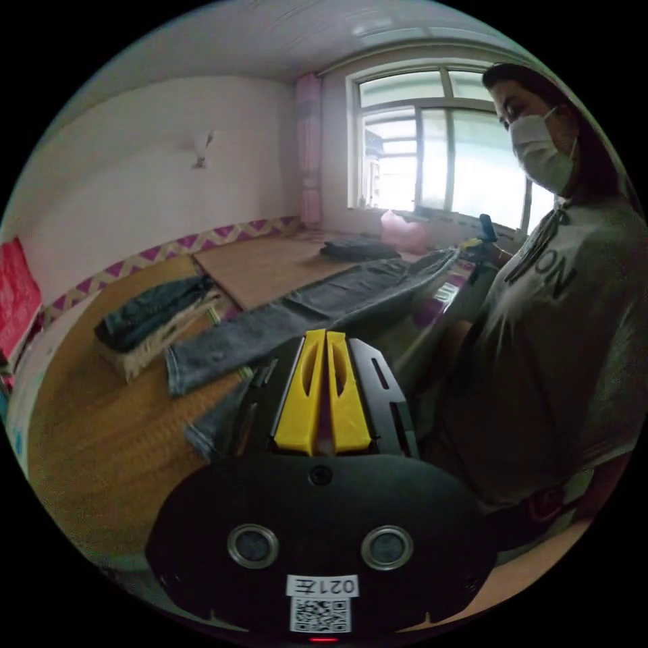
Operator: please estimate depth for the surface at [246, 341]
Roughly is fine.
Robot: 0.56 m
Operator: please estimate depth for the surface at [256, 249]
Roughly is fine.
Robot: 1.74 m
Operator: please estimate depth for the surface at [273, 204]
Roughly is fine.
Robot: 2.38 m
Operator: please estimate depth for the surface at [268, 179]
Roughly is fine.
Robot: 2.10 m
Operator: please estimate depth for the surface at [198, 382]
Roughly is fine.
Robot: 0.41 m
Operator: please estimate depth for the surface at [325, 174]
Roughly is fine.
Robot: 2.21 m
